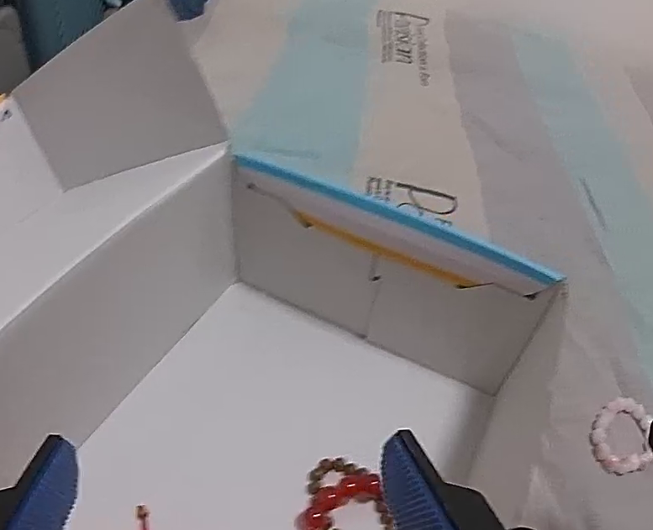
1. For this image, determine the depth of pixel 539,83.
Pixel 539,83 sits about 86.6 centimetres away.
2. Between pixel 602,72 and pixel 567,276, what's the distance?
I'd say 73.3 centimetres.
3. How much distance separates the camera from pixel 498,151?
Close to 66.8 centimetres.
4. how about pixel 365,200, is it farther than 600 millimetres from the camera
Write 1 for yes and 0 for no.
0
